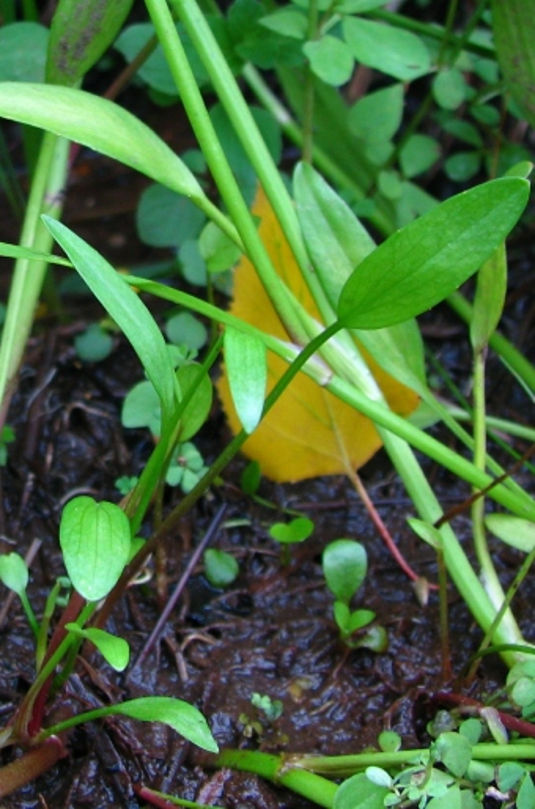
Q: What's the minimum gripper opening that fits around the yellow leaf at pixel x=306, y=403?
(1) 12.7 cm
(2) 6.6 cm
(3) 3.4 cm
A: 3
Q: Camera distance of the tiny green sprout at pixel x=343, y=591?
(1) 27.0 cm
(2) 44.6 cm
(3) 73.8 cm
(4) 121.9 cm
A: 1
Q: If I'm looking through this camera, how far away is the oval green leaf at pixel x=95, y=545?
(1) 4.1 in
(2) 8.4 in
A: 2
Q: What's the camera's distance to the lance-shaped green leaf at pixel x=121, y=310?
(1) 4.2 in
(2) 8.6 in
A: 2
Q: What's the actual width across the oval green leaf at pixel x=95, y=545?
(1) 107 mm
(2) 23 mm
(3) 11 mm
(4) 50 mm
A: 3
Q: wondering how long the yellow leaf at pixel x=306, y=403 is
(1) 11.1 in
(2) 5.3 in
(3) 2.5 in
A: 3
